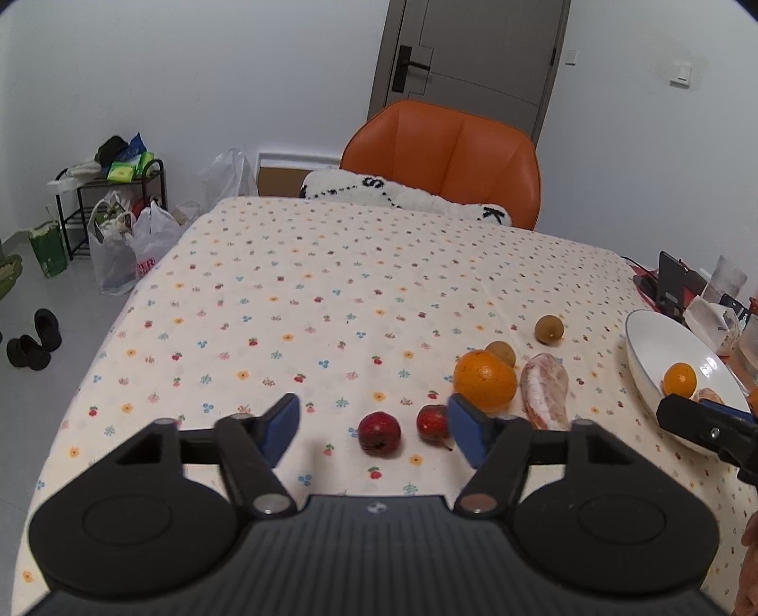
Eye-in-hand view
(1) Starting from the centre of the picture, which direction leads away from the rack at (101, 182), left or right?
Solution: right
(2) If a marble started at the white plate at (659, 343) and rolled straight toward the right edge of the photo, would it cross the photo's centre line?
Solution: no
